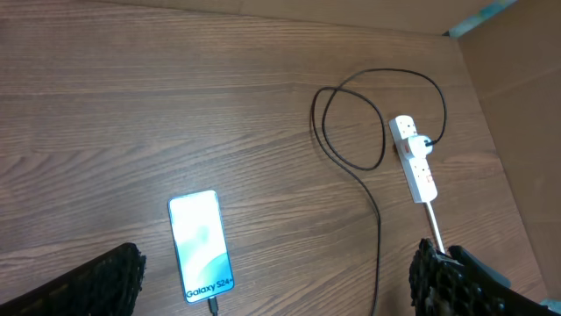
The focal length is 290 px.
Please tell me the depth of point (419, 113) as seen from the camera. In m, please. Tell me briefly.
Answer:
About 0.750 m from the camera.
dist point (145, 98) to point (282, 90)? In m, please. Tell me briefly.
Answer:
0.258 m or so.
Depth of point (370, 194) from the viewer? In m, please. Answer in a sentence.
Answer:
It's about 0.612 m away.
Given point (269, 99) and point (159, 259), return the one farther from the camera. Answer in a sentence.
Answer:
I think point (269, 99).
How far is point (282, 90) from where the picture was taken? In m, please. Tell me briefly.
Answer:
0.585 m, roughly.
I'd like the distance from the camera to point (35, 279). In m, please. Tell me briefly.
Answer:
0.356 m, roughly.
